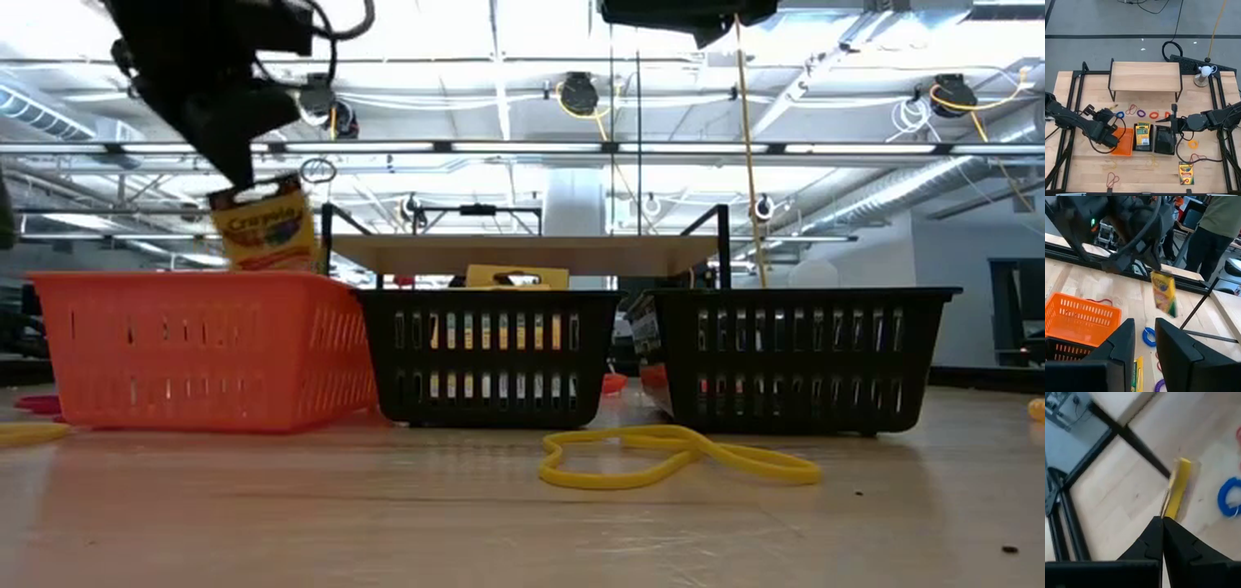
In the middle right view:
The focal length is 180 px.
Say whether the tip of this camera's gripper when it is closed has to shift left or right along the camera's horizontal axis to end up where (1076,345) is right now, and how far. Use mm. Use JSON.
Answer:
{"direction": "left", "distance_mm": 112}

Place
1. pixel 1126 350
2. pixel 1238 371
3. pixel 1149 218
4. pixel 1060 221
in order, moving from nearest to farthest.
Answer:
pixel 1238 371
pixel 1126 350
pixel 1060 221
pixel 1149 218

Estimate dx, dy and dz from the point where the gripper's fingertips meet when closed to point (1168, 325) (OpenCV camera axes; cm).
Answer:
(1.3, -0.3, -1.6)

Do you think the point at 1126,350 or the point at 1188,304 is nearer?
the point at 1126,350

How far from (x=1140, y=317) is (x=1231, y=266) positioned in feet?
6.805

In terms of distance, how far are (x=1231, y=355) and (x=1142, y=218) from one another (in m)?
0.431

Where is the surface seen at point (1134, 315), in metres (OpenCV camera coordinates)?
(-0.026, 0.059, 0.484)

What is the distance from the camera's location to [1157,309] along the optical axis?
0.540 metres

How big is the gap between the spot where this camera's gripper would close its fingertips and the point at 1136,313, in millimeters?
388

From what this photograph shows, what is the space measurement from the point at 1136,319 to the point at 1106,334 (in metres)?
0.104

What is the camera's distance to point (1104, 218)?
11.46 inches

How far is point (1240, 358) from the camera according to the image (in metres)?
0.500

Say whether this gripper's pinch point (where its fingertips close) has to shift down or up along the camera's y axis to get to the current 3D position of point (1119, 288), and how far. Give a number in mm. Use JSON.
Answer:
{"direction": "up", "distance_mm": 37}

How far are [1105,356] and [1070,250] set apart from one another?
24.16 inches

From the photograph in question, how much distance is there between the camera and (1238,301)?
0.420 m

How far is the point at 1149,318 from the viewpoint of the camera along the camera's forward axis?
1.633 feet

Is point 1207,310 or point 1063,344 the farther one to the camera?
point 1207,310

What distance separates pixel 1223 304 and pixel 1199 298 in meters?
0.306

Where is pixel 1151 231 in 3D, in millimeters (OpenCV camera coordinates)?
(14, -101, 287)

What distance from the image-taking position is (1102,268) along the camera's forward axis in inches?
12.65

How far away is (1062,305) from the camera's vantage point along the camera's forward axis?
1.235ft

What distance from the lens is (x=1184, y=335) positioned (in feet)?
0.268

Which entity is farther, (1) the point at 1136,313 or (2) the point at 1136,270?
(2) the point at 1136,270

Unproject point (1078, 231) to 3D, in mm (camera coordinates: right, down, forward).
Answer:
(-91, -88, 241)

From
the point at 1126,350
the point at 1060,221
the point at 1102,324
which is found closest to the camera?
the point at 1126,350

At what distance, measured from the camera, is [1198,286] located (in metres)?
0.733

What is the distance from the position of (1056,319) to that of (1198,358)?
37.9 cm
